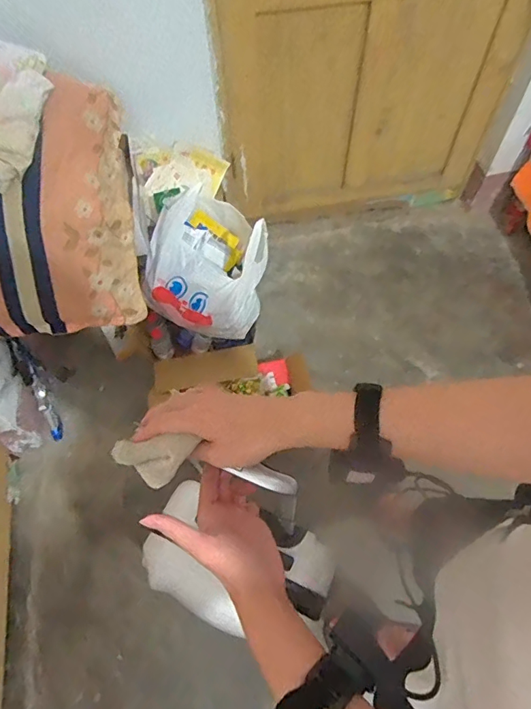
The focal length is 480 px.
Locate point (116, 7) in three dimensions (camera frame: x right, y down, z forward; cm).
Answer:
(-39.4, -91.7, 125.9)

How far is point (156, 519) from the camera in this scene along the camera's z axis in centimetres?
43.7

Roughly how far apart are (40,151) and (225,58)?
2.108ft

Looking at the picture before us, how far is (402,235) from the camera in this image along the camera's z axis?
198.8 cm

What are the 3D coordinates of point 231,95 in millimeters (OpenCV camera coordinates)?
(-105, -807, 1485)

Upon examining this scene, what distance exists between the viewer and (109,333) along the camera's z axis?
1.709m

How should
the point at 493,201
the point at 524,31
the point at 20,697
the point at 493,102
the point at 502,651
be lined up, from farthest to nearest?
the point at 493,201 → the point at 493,102 → the point at 524,31 → the point at 20,697 → the point at 502,651

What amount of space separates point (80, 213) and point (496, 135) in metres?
1.543

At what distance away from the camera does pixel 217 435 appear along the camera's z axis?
17.57 inches

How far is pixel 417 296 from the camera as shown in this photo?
5.978 feet

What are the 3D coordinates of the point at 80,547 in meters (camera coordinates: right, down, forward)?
(-0.532, 0.554, 1.368)

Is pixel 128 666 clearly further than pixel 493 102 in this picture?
No

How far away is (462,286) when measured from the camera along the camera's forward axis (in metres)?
1.835

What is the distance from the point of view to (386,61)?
1.524 m

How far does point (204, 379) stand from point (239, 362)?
145mm

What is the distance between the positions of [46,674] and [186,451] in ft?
4.073

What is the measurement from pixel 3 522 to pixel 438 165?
1.959 metres

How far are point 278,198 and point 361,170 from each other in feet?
1.140

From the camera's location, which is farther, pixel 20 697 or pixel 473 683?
pixel 20 697

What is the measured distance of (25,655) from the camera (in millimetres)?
1284

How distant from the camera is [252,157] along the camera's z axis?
5.543ft

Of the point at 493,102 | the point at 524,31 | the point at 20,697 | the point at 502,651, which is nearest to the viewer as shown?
the point at 502,651

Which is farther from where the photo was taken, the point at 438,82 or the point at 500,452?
the point at 438,82
